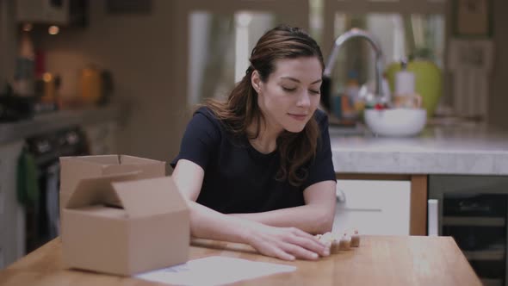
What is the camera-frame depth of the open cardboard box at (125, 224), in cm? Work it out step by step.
Opposite edges: (60, 224), (189, 224)
Actual size parallel to the image plane ≈ 25.0 cm
Size in pixels = 189 - 60 = 129 px
Focal length ≈ 810 px
Distance from the camera = focal length · actual size / size in pixels = 810 · 25.0 / 129 = 157.0 cm
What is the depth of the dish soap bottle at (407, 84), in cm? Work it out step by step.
Opposite edges: (405, 60), (403, 107)
Actual size parallel to the image plane ≈ 22.4 cm
Size in pixels = √((405 - 403)² + (107 - 60)²) = 47 px
Distance from the camera = focal length · actual size / size in pixels = 810 · 22.4 / 47 = 386.0 cm
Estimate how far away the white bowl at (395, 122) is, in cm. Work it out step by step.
Opposite edges: (365, 122), (426, 122)
Actual size parallel to the image plane ≈ 26.0 cm
Size in pixels = 426 - 365 = 61 px
Distance from the camera = focal length · actual size / size in pixels = 810 · 26.0 / 61 = 345.2 cm
